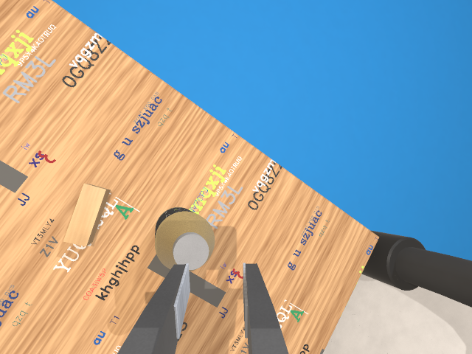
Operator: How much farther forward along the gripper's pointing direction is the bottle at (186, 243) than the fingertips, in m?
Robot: Close to 0.095m.
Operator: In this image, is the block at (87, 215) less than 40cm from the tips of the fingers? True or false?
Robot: true
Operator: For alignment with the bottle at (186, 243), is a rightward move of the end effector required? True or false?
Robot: false
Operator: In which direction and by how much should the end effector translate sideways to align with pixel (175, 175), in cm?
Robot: My estimate is 7.6cm to the left.
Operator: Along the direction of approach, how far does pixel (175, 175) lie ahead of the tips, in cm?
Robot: Pixel (175, 175) is 26.9cm ahead.
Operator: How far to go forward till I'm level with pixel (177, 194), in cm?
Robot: Pixel (177, 194): 26.2cm.
